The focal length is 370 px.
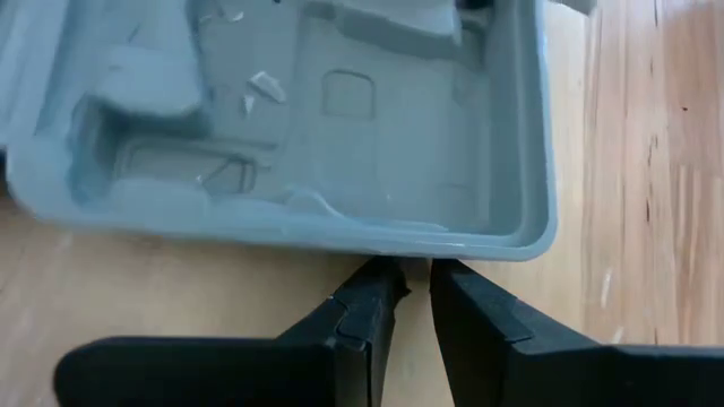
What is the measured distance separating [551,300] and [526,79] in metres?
0.071

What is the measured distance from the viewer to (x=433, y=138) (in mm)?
119

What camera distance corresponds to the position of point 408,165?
0.376 feet

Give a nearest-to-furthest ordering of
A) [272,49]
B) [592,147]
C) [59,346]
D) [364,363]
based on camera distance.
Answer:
[364,363] → [59,346] → [272,49] → [592,147]

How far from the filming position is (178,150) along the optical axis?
3.85 inches

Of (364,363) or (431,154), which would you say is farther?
(431,154)

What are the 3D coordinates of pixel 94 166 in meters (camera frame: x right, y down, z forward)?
(-0.064, -0.010, 0.086)

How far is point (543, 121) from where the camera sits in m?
0.106

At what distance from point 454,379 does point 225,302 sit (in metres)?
0.059

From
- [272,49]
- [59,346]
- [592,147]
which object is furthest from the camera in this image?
[592,147]

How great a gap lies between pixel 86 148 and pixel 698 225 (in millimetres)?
208

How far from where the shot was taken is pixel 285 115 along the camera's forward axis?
10.8 centimetres

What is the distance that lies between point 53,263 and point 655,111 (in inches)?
8.39

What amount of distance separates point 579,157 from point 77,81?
0.510 ft

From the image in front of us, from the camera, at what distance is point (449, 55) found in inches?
4.91

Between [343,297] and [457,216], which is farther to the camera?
[457,216]

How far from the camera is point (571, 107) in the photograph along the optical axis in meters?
0.139

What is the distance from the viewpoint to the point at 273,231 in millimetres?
80

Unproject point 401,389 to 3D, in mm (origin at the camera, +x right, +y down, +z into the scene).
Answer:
(10, 50, 101)

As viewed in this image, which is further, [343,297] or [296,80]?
[296,80]

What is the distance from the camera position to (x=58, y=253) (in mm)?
86

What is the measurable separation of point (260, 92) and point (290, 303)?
61 millimetres

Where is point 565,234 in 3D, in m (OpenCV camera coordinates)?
(0.069, 0.009, 0.126)
